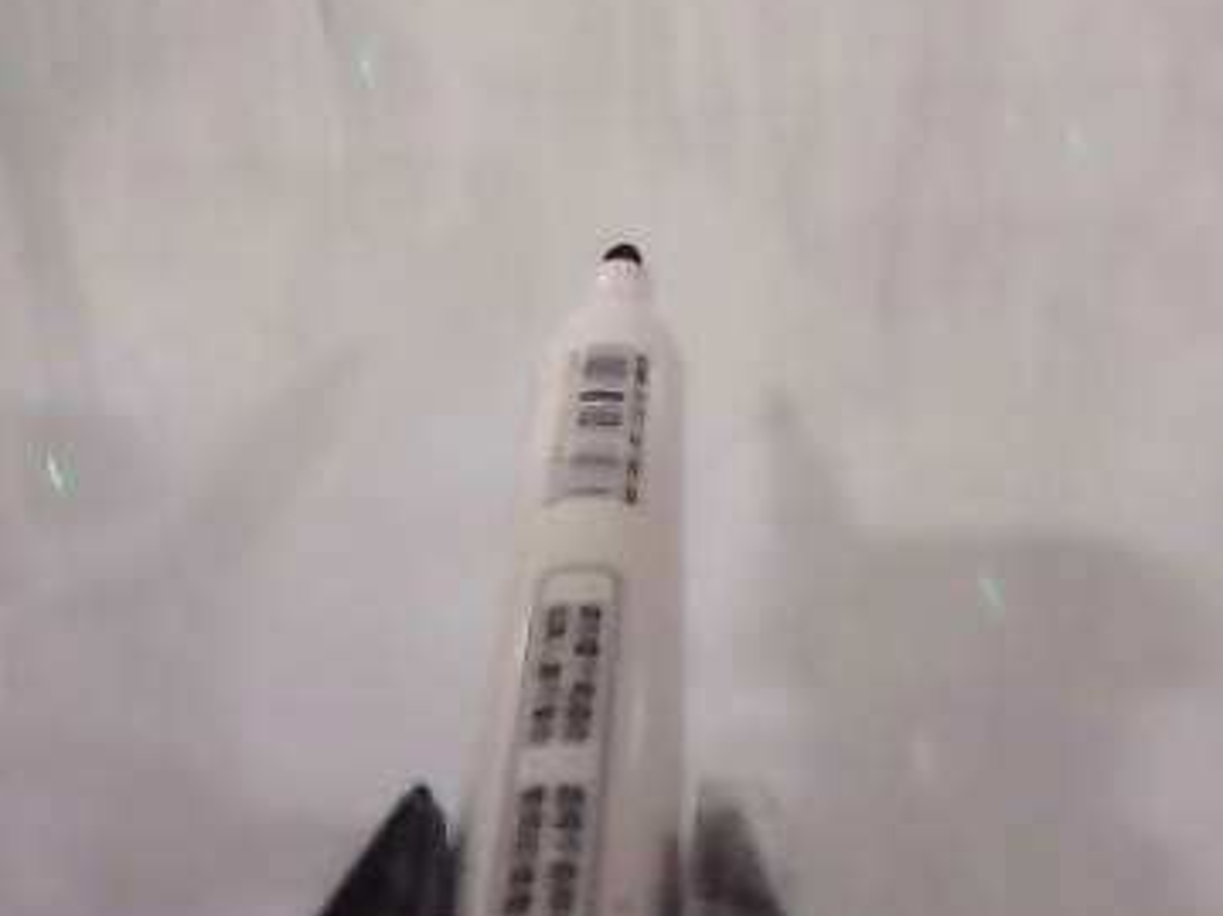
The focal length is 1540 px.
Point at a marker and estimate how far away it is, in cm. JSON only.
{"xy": [567, 880], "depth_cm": 9.0}
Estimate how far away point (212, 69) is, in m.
0.305
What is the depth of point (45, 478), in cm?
34.1
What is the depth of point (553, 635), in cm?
10.8
